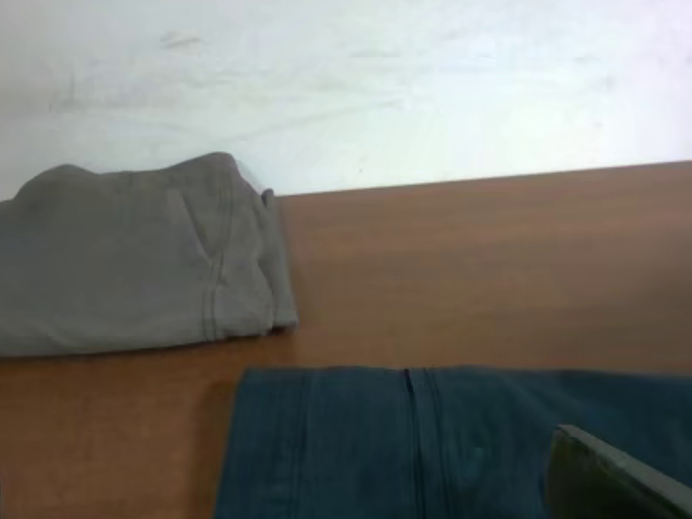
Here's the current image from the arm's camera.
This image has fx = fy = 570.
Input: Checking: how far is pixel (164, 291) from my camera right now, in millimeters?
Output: ~411 mm
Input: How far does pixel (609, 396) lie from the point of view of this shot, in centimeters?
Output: ~32.5 cm
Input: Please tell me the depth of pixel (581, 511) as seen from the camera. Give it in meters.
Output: ~0.089 m
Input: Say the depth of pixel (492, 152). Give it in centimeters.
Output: ~65.7 cm
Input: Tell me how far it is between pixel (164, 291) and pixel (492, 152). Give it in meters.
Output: ~0.411 m
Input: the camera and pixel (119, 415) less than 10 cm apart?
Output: No
